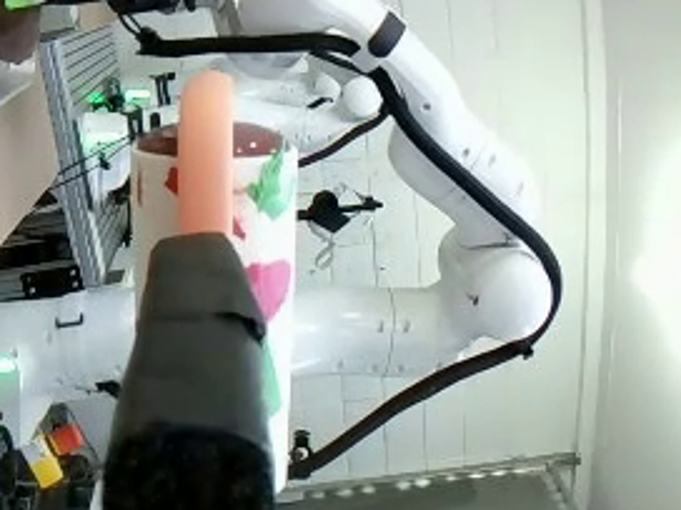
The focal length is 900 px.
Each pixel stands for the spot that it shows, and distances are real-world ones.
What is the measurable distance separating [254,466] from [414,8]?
4274mm

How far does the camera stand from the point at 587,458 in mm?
4758

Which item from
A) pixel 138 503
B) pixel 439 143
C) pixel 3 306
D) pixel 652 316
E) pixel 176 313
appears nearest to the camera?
pixel 138 503

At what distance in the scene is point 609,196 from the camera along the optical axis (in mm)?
4352

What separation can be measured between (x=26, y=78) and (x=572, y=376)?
4.19 meters

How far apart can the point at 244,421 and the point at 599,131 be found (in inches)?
178.42

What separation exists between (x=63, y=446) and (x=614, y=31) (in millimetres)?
3523

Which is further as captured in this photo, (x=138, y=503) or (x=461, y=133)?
(x=461, y=133)

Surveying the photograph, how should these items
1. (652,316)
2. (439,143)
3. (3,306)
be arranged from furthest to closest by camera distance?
1. (652,316)
2. (3,306)
3. (439,143)

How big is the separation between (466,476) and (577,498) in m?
0.63

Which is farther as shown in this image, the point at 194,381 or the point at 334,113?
the point at 334,113

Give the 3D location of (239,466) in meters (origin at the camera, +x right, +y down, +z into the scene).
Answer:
(-0.010, 0.022, 0.091)

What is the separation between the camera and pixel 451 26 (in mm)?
4215

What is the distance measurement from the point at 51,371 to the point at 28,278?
1.29 metres

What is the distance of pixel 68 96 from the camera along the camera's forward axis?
212.2cm

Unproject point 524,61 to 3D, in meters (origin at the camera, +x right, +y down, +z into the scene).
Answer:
(0.895, -0.950, 4.276)

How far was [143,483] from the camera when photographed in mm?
91

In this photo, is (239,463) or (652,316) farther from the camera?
(652,316)

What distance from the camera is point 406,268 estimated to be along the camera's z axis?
4.39 meters

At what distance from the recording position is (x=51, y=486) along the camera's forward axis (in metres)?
1.20

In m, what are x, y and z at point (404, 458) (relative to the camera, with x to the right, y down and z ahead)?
(0.360, 1.094, 4.803)

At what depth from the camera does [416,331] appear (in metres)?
1.06

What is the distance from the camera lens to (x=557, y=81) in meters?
4.31
